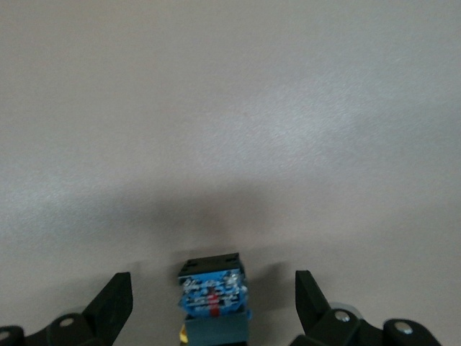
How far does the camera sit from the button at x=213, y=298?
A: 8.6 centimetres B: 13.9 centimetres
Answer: B
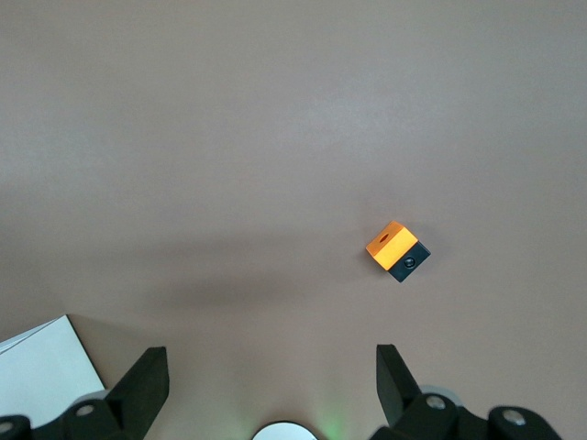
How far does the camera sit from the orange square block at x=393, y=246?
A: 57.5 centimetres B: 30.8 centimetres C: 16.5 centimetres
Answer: A
